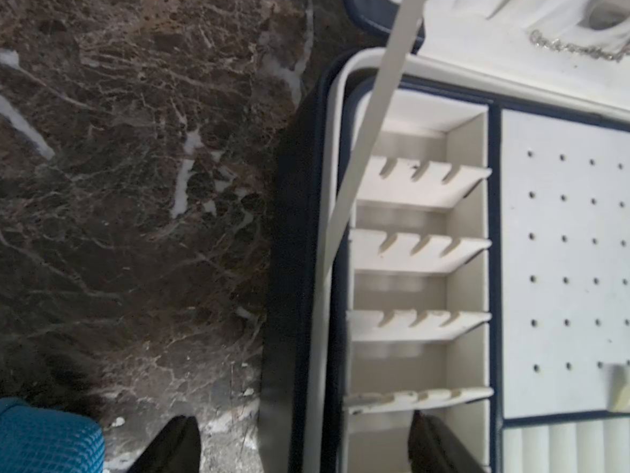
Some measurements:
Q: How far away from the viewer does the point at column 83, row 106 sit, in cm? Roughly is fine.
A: From where the picture was taken, the point at column 83, row 106 is about 15 centimetres away.
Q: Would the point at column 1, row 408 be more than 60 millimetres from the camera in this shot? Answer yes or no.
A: yes
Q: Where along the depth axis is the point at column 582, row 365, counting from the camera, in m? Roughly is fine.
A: Along the camera's viewing axis, the point at column 582, row 365 is 0.14 metres out.
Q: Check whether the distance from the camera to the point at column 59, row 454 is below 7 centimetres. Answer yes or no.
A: no
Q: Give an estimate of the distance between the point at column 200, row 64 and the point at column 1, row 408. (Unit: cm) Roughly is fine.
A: The segment joining the point at column 200, row 64 and the point at column 1, row 408 has a length of 15 centimetres.
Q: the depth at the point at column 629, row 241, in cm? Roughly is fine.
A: In this image, the depth of the point at column 629, row 241 is roughly 15 centimetres.
